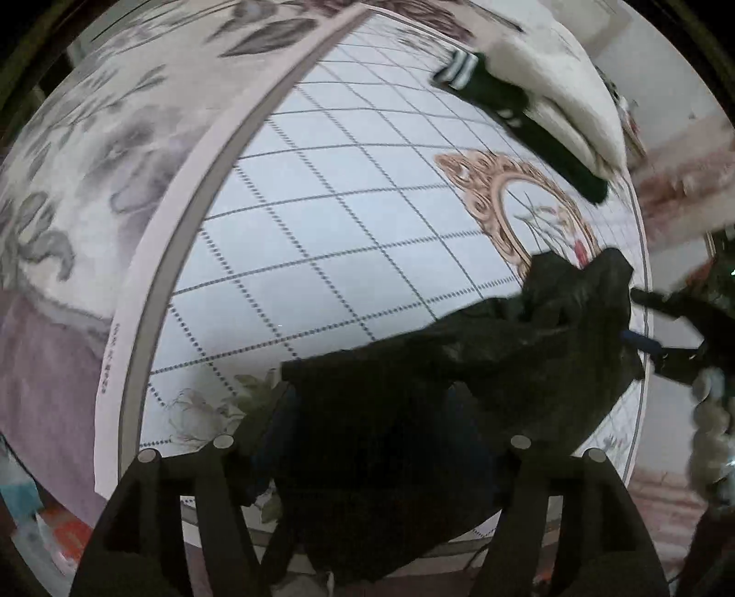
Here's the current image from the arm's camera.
what depth is pixel (347, 112) at
Answer in metres.

About 0.291 metres

Distance, pixel (195, 311) to the patterned cloth at (322, 193)? Answer in metres.

About 0.167 metres

quick check: pixel (545, 110) or pixel (214, 193) closer to cam?

Pixel (214, 193)

